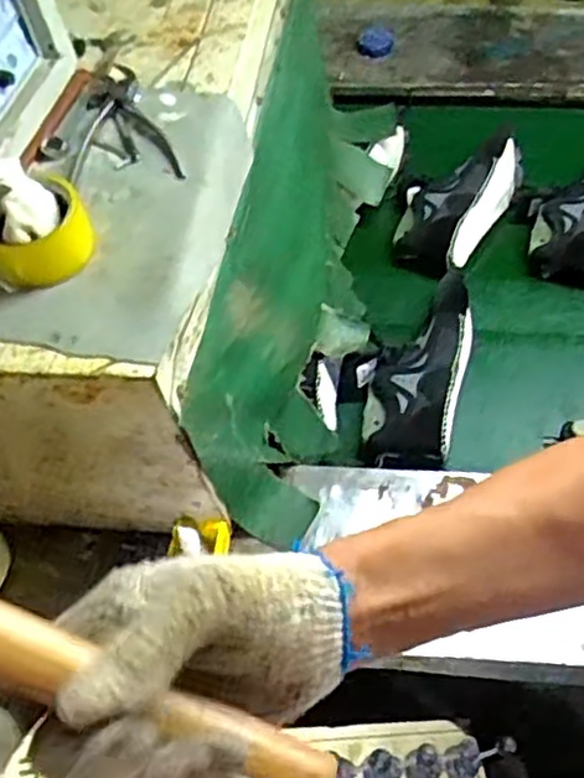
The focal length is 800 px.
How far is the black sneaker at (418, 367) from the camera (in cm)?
109.7
